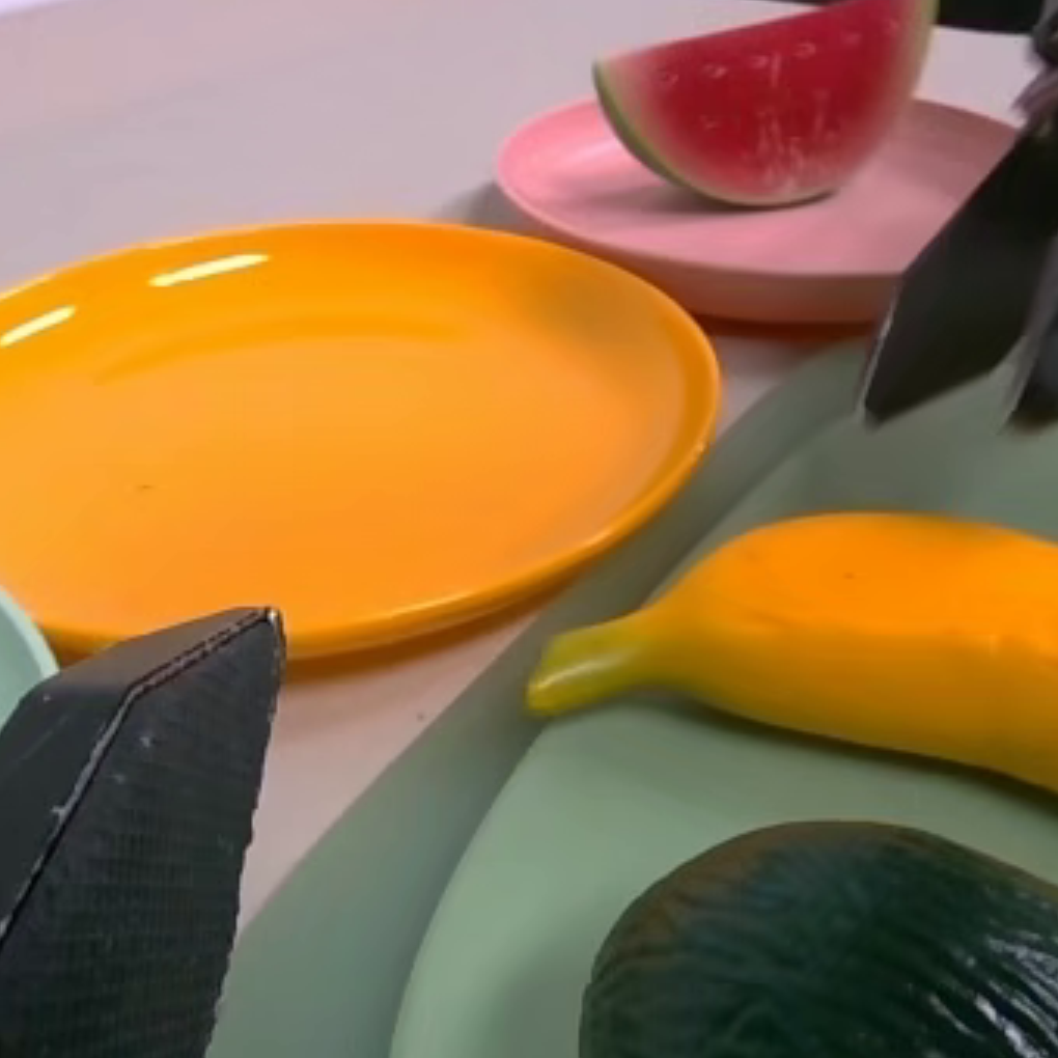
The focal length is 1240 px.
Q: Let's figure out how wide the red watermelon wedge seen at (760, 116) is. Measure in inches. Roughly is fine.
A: I'd estimate 2 inches.
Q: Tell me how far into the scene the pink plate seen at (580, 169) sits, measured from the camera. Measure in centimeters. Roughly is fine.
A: It's about 44 centimeters away.
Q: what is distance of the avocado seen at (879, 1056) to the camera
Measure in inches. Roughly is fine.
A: It's 4 inches away.
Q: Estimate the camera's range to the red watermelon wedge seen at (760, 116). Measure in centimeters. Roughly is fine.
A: Depth: 39 centimeters.
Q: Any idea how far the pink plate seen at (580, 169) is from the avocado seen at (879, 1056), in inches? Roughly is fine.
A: 15 inches or so.
